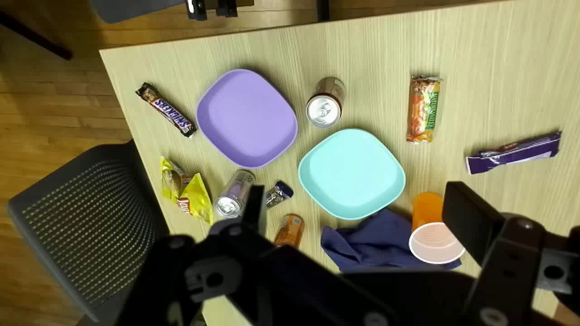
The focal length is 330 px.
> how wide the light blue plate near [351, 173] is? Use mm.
183 mm
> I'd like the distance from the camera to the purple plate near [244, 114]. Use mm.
661 mm
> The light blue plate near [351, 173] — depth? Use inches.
26.6 in
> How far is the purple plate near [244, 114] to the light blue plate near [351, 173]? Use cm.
24.6 cm
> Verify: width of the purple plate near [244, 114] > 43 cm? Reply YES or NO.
NO
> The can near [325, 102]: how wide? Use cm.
5.0 cm
